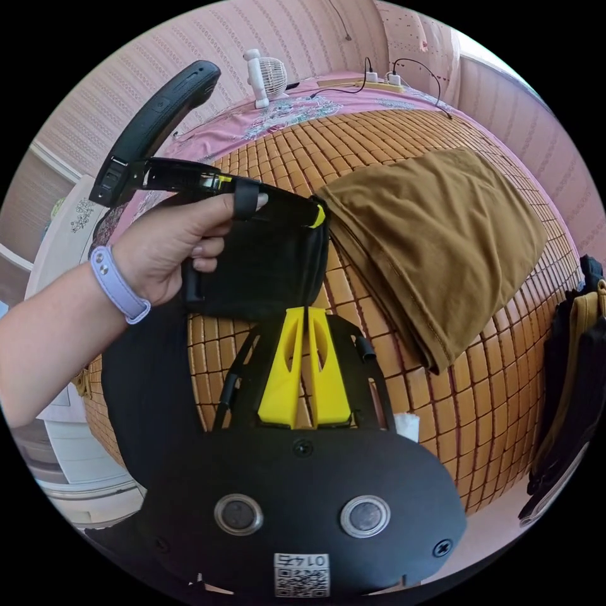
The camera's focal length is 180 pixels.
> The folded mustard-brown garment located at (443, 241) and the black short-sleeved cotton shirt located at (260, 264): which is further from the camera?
the black short-sleeved cotton shirt
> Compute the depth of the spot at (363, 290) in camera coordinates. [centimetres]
approx. 18.0cm
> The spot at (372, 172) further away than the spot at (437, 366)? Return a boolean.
true
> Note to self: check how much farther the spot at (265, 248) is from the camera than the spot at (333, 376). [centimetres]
approx. 15.3cm
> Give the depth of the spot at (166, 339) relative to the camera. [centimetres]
approx. 24.1cm
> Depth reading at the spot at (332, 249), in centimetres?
approx. 20.1cm
